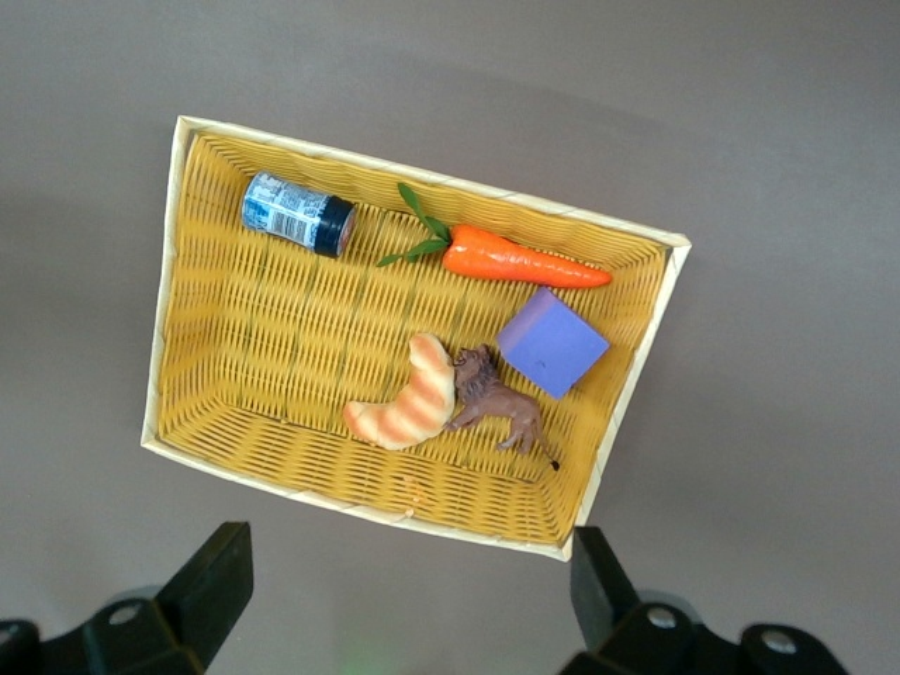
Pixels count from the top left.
The estimated depth of the small brown toy @ (483, 394) from the camera is 18.5 inches.
The estimated width of the yellow basket @ (276, 333) is 15.0 inches.
Seen from the camera, the carrot @ (480, 253) lies at a depth of 17.1 inches.
